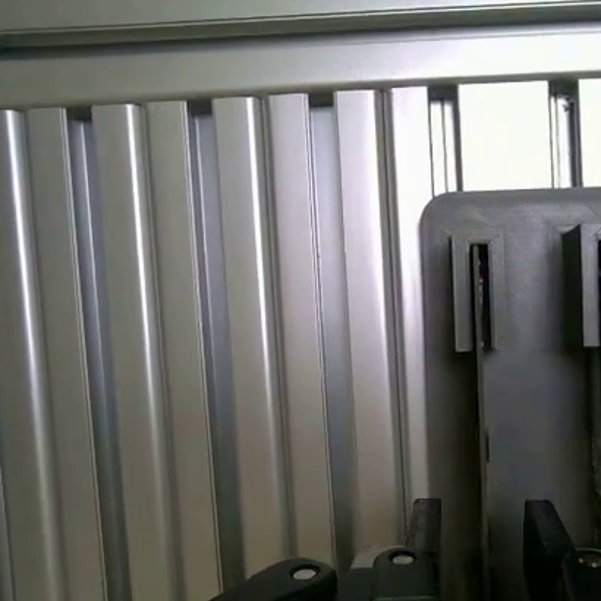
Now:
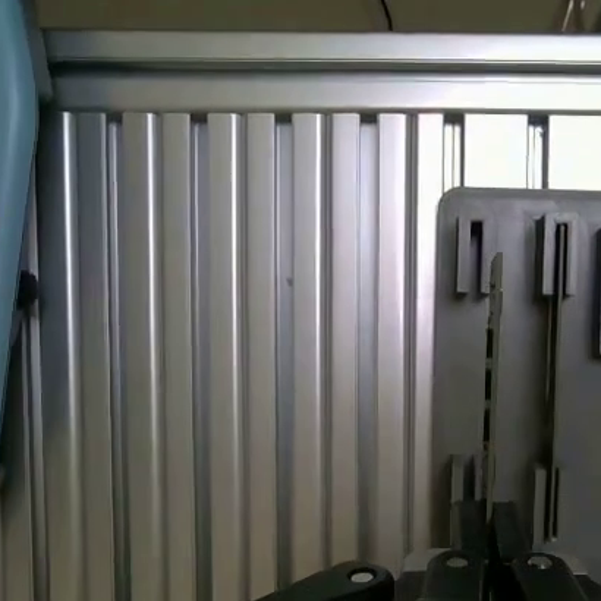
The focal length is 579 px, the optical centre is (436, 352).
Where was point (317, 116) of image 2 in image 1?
[247, 100]
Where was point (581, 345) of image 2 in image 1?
out of view
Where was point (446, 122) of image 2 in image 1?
[432, 98]
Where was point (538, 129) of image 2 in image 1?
[563, 101]
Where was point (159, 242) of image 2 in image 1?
[43, 288]
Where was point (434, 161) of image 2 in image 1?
[418, 152]
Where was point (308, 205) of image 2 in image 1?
[245, 226]
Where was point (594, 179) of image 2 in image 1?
out of view
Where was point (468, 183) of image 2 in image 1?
[466, 183]
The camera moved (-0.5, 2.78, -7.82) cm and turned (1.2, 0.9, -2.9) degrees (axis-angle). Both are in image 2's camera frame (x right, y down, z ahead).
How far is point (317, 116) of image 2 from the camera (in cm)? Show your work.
Match in image 1: (247, 100)
Lens distortion: small
With the camera's turn undone = (247, 100) rotated by (-1.2, -0.9, 2.9) degrees = (251, 104)
Shift in x = 251 - 317 = -66 px
Pixels from centre = 251 - 436 = -185 px
Depth = (focal length * move right - pixels from centre * move ahead) / shift = (579 * (-0.5) - (-185) * (-7.82)) / (-66) = (-289.5 - 1446.7) / (-66) = -1736.2 / (-66) = 26.3 cm
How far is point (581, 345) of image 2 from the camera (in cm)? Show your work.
Match in image 1: out of view, so can't triangulate
Estimated depth: about 26.4 cm
